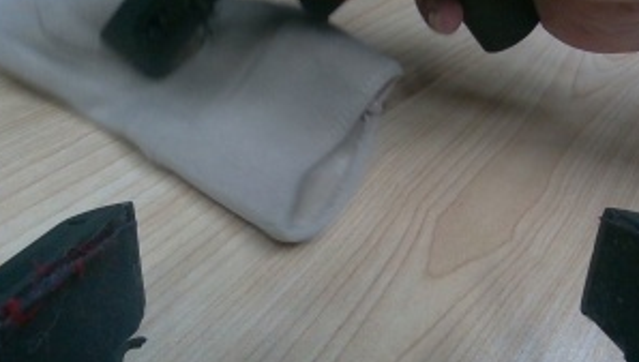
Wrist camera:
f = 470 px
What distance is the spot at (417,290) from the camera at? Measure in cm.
Close to 13.6 cm.
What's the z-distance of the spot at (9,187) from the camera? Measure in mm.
It's about 153 mm away.
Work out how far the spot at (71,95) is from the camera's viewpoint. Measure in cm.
Somewhere near 18.3 cm.
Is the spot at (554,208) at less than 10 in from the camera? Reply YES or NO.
YES
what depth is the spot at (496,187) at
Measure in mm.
Roughly 168 mm.
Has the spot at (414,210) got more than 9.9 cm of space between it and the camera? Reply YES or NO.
YES
